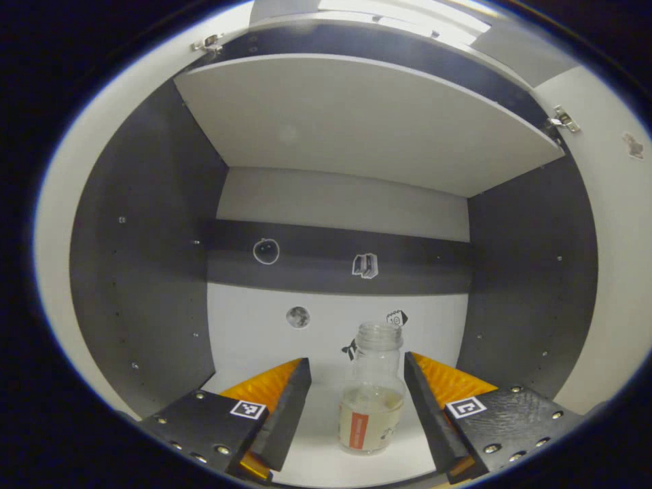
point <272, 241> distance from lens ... 0.348 m
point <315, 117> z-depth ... 0.216 m
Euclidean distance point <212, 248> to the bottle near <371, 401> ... 0.336 m
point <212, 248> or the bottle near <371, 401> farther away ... Point <212, 248>
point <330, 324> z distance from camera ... 0.343 m
